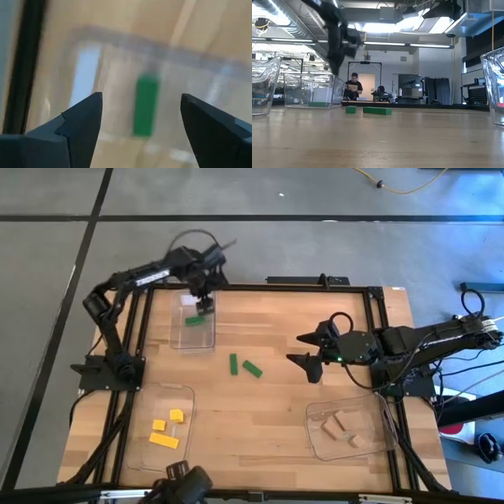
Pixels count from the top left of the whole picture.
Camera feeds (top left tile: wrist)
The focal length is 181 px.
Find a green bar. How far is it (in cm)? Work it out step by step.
Pixel: (145, 105)
Edge pixels: (141, 137), (149, 73)
Size in pixels = sqrt((149 - 141)^2 + (137 - 73)^2) = 64 px
True size: about 8.8 cm
Depth = focal length * true size / size in pixels = 181 * 8.8 / 64 = 24.9 cm
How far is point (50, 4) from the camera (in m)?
0.221
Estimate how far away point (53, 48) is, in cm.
23.1
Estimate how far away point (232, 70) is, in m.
0.218
